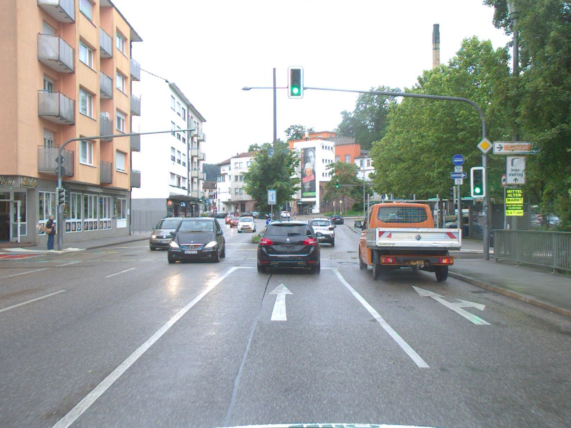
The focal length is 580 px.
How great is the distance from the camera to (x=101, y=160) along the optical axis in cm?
3898

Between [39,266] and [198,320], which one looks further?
[39,266]

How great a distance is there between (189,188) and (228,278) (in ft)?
218

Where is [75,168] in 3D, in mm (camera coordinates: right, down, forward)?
(-12402, -2590, 34522)

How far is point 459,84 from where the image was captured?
37.0 metres

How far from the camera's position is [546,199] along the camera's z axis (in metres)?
20.0

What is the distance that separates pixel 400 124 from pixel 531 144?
111 ft

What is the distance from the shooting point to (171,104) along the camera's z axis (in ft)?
223

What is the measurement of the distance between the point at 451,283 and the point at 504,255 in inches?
208

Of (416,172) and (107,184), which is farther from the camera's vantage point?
(416,172)

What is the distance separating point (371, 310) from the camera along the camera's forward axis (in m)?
9.35

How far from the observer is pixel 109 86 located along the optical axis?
1624 inches

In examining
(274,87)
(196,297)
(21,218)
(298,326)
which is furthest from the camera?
(274,87)

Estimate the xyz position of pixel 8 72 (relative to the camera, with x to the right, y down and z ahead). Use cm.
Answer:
(-1355, -659, 2865)

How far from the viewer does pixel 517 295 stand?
36.1 ft

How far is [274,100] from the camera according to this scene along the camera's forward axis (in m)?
41.7

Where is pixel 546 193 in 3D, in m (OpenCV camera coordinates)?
(9.19, -0.70, 20.01)

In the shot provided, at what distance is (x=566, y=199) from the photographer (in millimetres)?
16532

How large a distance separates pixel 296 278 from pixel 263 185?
2287 centimetres

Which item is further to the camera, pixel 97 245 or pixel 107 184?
pixel 107 184

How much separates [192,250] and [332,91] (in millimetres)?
7362

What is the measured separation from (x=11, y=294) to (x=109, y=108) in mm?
32211

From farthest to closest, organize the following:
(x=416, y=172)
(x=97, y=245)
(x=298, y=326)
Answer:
1. (x=416, y=172)
2. (x=97, y=245)
3. (x=298, y=326)
